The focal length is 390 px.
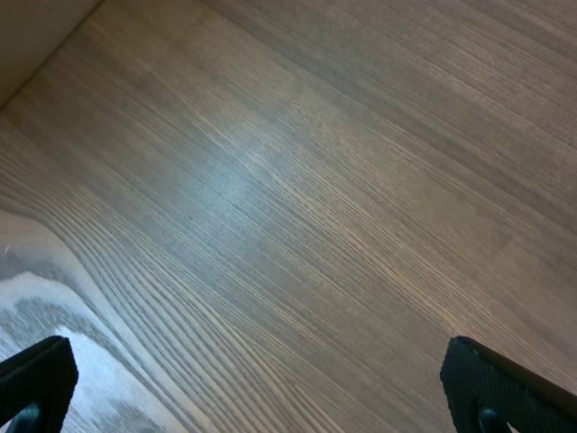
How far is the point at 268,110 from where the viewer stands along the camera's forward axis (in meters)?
0.380

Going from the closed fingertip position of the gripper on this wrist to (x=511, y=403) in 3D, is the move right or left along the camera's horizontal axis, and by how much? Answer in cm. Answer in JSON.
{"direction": "right", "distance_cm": 4.8}

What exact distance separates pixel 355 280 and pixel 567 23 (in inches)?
12.54

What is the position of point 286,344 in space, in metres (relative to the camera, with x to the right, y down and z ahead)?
(-0.002, 0.112, 0.342)

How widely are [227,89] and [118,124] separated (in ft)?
0.380

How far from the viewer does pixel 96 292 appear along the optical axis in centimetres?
35.5

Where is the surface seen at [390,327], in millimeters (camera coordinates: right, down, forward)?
(87, 96, 343)

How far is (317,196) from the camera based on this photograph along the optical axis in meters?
0.364

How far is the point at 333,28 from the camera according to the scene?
393 mm

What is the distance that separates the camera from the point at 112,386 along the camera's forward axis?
0.341 meters

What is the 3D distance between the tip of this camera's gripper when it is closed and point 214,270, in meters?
0.268

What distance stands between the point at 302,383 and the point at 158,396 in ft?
0.422

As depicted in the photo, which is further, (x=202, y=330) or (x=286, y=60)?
(x=286, y=60)

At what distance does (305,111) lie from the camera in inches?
14.90

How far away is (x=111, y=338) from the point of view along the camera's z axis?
1.141 feet

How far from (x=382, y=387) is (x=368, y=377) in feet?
0.048

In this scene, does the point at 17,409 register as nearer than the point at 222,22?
Yes

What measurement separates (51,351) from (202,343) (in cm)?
27.7

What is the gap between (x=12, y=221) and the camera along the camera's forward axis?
1.212ft

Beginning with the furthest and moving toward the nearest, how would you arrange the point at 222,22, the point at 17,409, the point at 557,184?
the point at 222,22 > the point at 557,184 > the point at 17,409

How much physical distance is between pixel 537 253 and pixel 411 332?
130 mm

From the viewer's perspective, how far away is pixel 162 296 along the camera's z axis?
1.157ft

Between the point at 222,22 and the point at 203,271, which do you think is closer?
the point at 203,271

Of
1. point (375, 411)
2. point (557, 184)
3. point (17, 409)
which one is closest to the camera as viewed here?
point (17, 409)

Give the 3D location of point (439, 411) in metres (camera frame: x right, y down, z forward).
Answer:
(0.125, 0.163, 0.330)

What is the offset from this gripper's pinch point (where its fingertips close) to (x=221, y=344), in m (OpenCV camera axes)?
(-0.053, 0.080, 0.249)

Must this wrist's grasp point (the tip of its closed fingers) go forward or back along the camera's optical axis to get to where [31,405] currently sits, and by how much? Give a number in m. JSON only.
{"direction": "back", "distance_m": 0.019}
